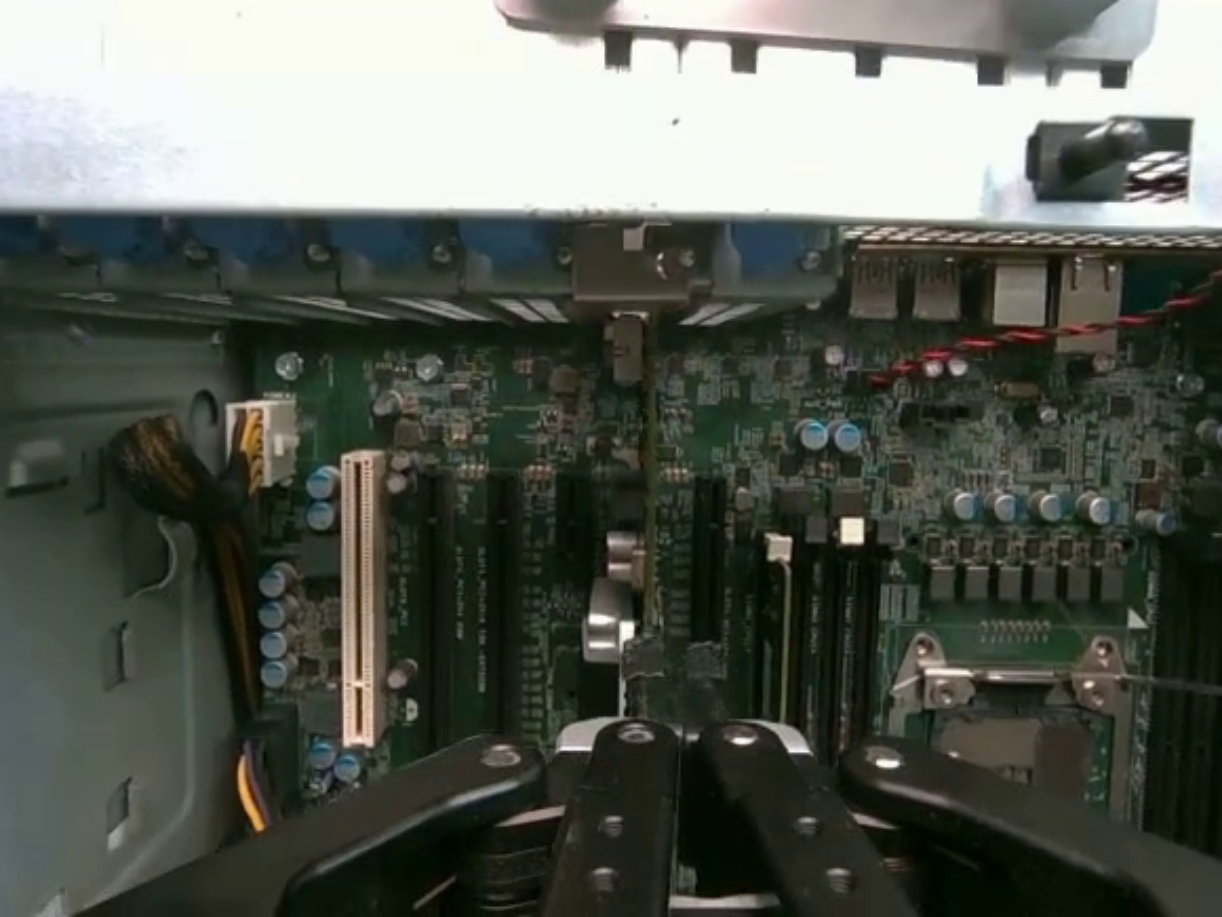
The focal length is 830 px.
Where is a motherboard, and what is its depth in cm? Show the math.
Position in the image: (841, 521)
Endpoints: (260, 524), (1197, 545)
Span in the image = sqrt((1197 - 260)**2 + (545 - 524)**2) = 937 px
True span ~ 28.4 cm
Distance = focal length * true span / span in the image = 830 * 28.4 / 937 = 25.2 cm
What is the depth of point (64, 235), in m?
0.127
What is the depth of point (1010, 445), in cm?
25.0
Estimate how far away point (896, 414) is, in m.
0.249
